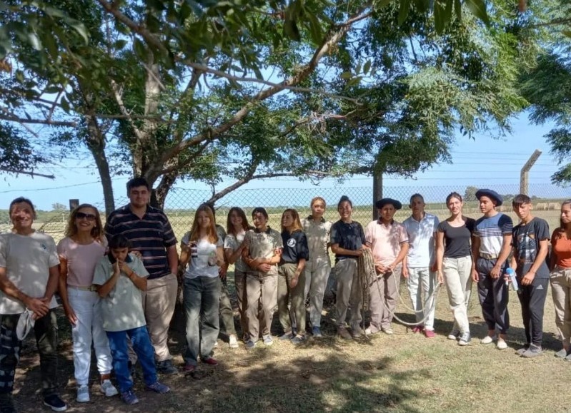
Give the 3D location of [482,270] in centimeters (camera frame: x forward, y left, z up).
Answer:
(548, -211, -69)

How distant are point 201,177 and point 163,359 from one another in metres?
2.22

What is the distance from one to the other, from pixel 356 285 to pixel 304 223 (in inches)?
37.2

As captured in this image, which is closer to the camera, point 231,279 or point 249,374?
point 249,374

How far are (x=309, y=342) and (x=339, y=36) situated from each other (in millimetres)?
3220

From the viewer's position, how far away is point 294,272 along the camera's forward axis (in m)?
5.63

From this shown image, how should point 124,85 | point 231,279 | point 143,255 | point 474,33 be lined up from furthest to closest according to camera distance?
point 231,279 → point 474,33 → point 143,255 → point 124,85

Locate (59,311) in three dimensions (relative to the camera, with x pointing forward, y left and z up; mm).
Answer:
(6527, 2881, -1340)

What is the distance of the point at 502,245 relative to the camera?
17.5 ft

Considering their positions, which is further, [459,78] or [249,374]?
[459,78]

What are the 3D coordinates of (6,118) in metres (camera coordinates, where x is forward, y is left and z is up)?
(2.35, 1.28, 0.40)

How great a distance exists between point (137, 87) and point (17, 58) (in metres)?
0.59

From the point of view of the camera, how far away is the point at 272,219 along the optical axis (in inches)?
265

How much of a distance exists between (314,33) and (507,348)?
4467 mm

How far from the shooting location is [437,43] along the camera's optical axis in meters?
5.70

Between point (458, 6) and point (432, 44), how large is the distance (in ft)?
12.9

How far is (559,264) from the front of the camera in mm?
5055

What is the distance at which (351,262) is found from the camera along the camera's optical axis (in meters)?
5.87

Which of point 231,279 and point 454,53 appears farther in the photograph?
point 231,279

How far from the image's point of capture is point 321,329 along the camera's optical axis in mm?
6215

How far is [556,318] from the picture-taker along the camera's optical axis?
16.9 ft

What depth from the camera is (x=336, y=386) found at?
4.37 meters

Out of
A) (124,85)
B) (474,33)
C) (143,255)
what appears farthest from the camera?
(474,33)
